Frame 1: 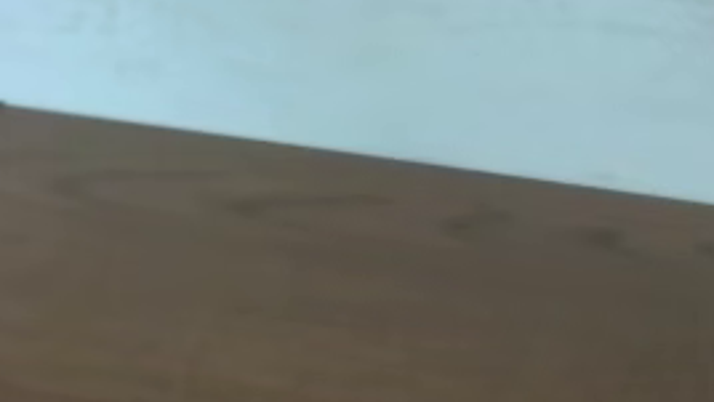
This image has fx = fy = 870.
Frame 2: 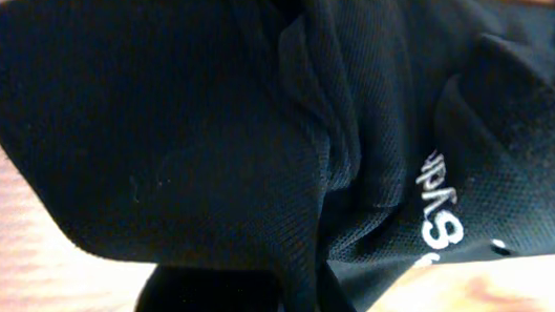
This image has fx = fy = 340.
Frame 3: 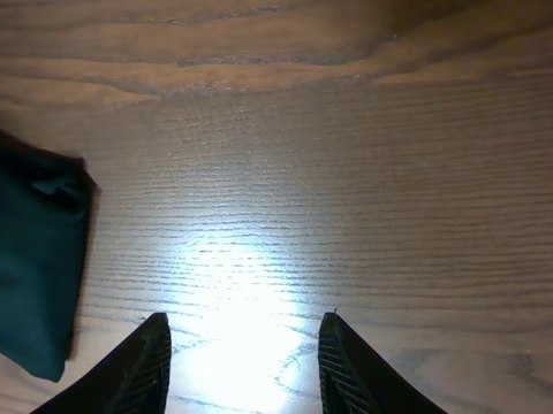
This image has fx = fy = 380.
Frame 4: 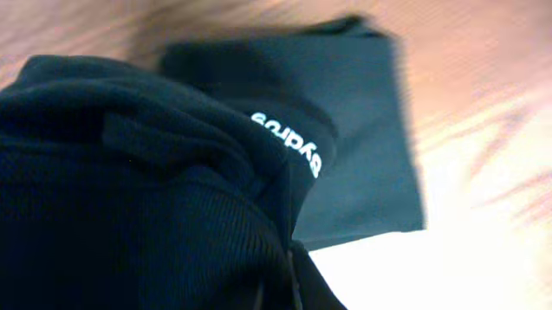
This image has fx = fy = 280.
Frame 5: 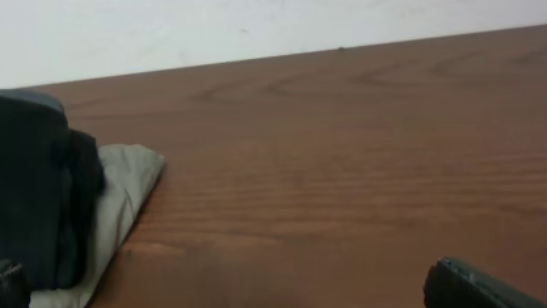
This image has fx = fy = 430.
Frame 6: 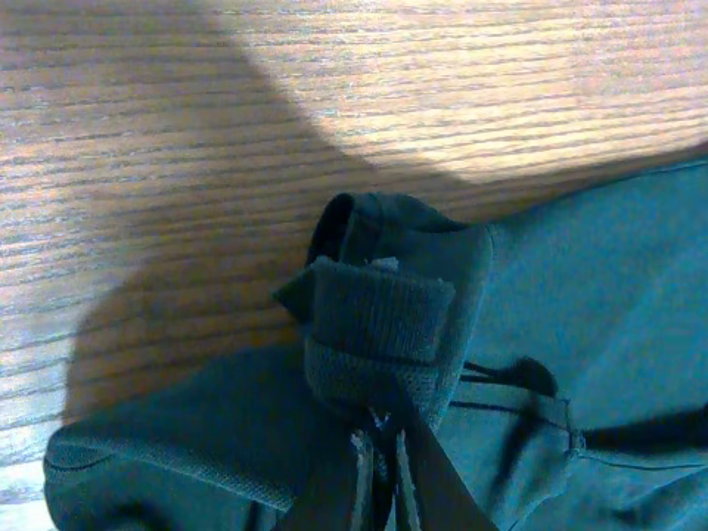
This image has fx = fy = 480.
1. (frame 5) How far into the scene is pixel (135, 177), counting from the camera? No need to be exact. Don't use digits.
Thirty-five centimetres
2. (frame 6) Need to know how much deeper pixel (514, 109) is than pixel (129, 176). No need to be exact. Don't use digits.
Five centimetres
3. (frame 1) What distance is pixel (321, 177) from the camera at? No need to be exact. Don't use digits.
Fifty-eight centimetres
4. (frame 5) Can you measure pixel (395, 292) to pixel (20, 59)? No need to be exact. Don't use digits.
Fifty-six centimetres
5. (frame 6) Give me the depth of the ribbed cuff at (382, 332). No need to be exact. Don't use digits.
Ten centimetres
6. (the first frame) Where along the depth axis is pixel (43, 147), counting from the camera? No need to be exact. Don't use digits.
Fifty-nine centimetres
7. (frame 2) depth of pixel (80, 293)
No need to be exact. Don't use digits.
Sixteen centimetres
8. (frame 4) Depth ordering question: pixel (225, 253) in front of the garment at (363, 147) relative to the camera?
Yes
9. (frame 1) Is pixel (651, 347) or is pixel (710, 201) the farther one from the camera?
Pixel (710, 201)
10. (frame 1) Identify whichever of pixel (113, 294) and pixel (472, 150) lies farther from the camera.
Pixel (472, 150)
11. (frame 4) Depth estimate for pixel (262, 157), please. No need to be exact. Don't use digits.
Ten centimetres
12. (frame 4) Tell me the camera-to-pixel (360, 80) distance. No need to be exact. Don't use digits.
Twenty-two centimetres
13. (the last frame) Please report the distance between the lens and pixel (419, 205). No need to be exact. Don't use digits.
Twenty-one centimetres
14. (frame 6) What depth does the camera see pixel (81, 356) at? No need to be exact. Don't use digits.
Nineteen centimetres
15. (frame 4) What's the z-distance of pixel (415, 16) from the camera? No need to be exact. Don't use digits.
Twenty-three centimetres
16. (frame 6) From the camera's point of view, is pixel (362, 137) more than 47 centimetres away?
No
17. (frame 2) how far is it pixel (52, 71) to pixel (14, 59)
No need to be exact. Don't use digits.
One centimetre
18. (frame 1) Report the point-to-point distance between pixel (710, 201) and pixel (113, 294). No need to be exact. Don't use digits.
Forty centimetres
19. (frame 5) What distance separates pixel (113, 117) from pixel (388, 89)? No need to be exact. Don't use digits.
Thirty-two centimetres
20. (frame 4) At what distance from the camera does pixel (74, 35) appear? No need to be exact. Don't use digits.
Twenty-two centimetres
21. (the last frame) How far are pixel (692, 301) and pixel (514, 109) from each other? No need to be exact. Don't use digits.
Seventeen centimetres
